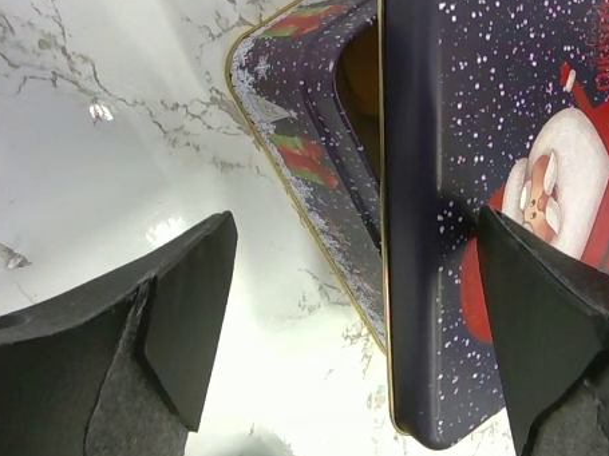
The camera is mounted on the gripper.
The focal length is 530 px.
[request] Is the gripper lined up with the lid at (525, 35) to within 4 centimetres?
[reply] no
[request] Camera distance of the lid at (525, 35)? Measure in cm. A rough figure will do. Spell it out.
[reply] fifteen centimetres
